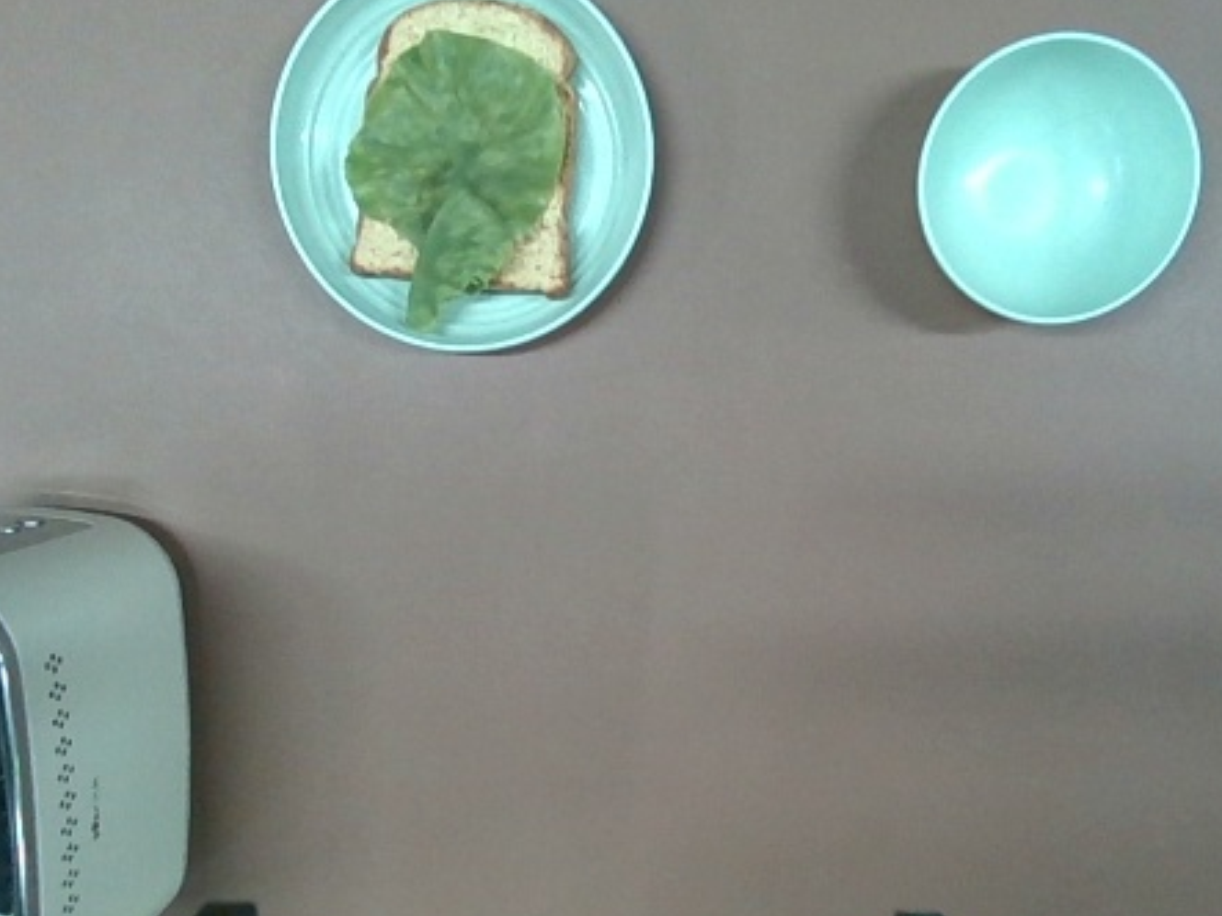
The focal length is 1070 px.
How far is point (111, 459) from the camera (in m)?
0.61
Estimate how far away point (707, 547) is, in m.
0.61
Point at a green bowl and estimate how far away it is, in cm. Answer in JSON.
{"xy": [1060, 153], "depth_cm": 54.9}
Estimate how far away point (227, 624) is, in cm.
62.4
